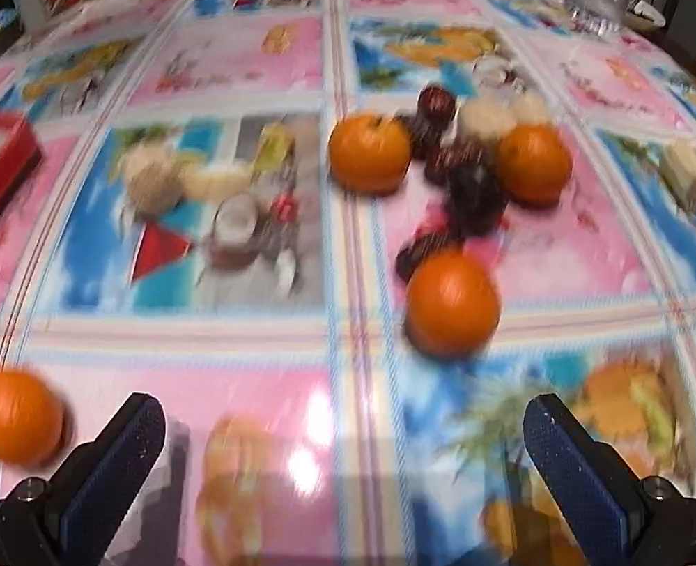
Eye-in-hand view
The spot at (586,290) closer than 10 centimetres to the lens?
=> Nope
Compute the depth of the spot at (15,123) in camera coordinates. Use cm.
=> The depth is 17.7 centimetres.
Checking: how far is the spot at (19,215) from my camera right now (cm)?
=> The camera is 17.7 centimetres from the spot at (19,215).
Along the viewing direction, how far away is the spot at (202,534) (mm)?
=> That's 110 millimetres.
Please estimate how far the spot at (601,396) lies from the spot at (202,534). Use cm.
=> Straight line: 14.7 centimetres.
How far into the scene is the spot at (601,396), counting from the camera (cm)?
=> Roughly 13.8 centimetres.
